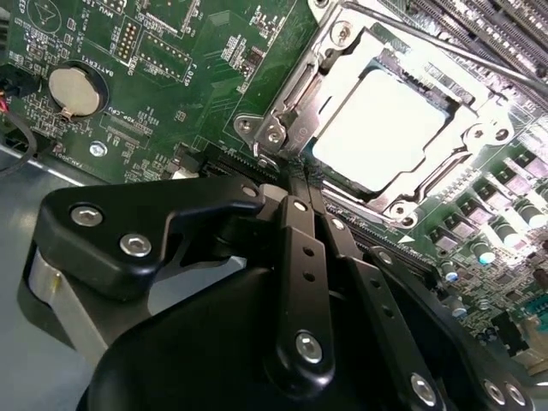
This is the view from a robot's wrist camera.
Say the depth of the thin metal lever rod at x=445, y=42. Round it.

It's 12 centimetres away.

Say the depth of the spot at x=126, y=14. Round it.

It's 12 centimetres away.

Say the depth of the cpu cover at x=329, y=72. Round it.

It's 13 centimetres away.

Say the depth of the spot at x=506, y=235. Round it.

It's 16 centimetres away.

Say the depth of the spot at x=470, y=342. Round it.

It's 9 centimetres away.

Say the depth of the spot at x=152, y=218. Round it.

It's 8 centimetres away.

